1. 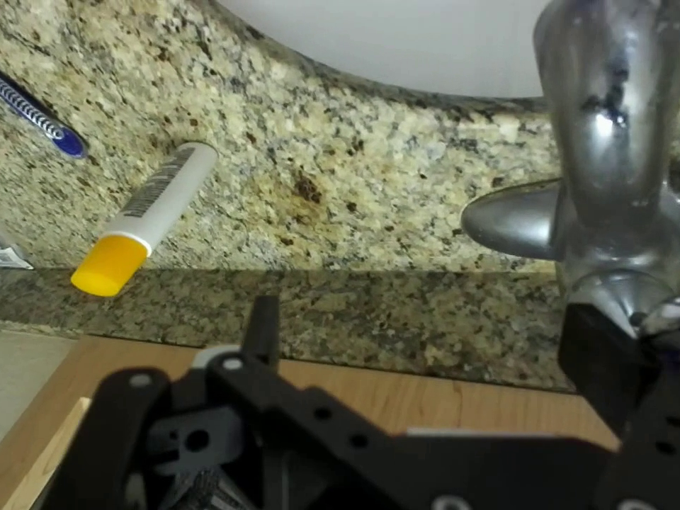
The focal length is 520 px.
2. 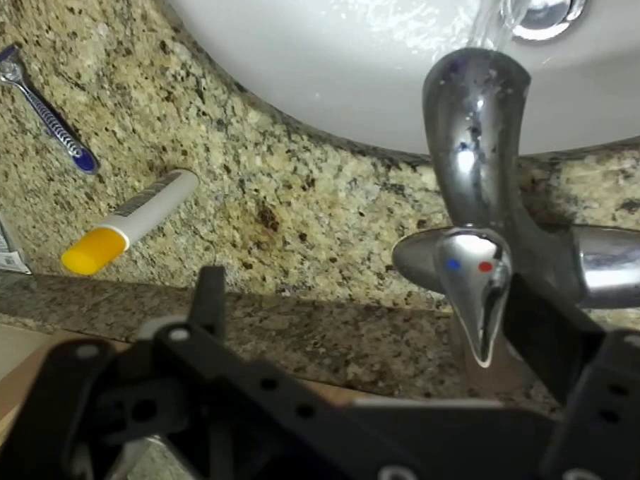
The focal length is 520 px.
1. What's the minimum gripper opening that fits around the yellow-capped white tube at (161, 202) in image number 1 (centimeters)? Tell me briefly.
The estimated width of the yellow-capped white tube at (161, 202) in image number 1 is 3.1 cm.
